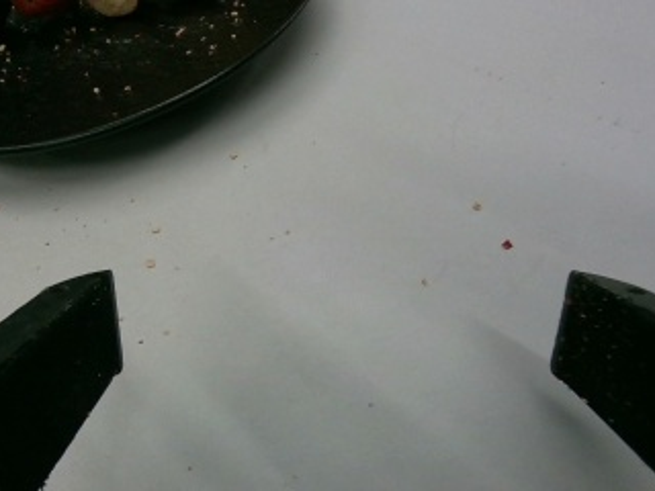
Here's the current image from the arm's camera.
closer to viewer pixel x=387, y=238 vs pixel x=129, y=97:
pixel x=387, y=238
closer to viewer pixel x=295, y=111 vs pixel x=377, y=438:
pixel x=377, y=438
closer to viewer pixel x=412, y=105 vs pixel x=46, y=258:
pixel x=46, y=258
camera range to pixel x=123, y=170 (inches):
6.4
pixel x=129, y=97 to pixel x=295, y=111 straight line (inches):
2.5
